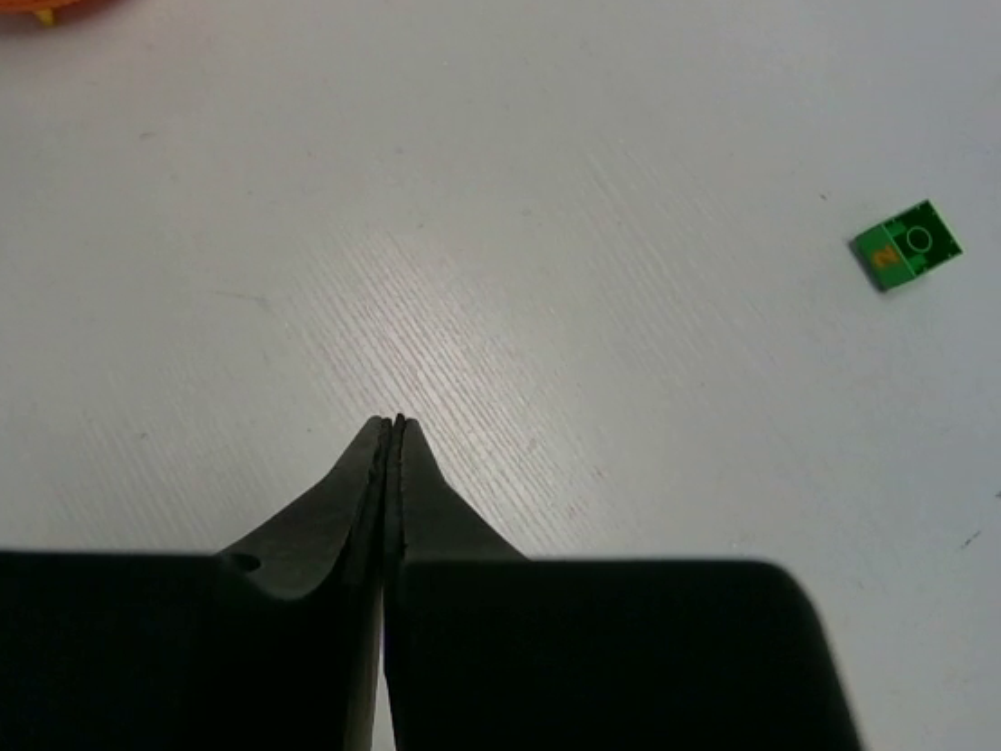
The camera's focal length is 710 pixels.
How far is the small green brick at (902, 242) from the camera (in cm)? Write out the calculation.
Real span ≈ 3.1 cm
Edges: (890, 219), (920, 275)
Apparent span = √((920 − 890)² + (275 − 219)²) = 64 px
Depth = focal length × real span ÷ apparent span = 710 × 3.1 ÷ 64 = 34.4 cm
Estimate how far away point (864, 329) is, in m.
0.353
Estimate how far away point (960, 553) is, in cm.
33.2
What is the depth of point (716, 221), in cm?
35.8
